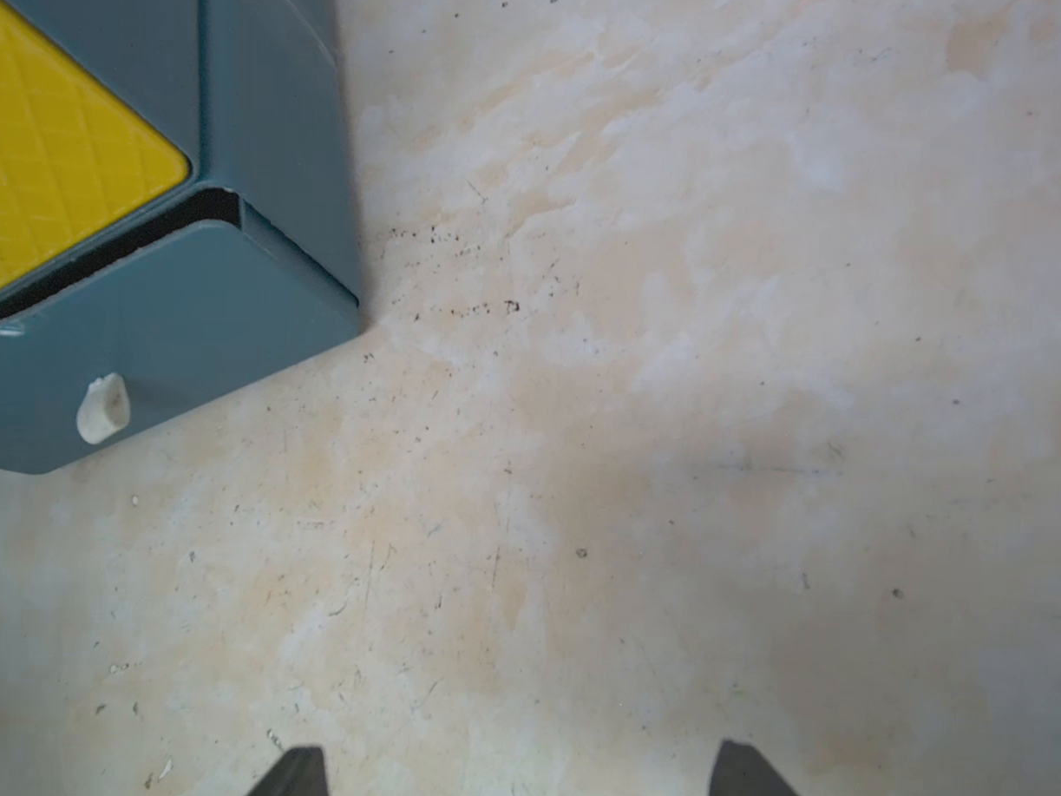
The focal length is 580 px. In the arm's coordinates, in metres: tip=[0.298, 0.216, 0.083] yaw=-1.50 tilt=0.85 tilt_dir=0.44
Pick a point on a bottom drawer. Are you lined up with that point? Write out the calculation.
Bottom drawer: pixel (97, 361)
Spot straight below the gripper: (624, 703)
Error right in the image ~ -0.172 m
Error up in the image ~ 0.098 m
Image right, in the arm's axes = (cos(yaw), sin(yaw)) = (cos(-1.50), sin(-1.50)) = (0.071, -0.997)
Image up, in the arm's axes = (-sin(yaw), cos(yaw)) = (0.997, 0.071)
Move = error right * image right + error up * image up = -0.172 * (0.071, -0.997) + 0.098 * (0.997, 0.071) = (0.085, 0.178) m
New position = tip + move = (0.298, 0.216) + (0.085, 0.178) = (0.383, 0.394) m
Distance to move = sqrt(0.085**2 + 0.178**2) = 0.197 m
Lined up (within 0.02 m)? 0.197 >= 0.02, so no
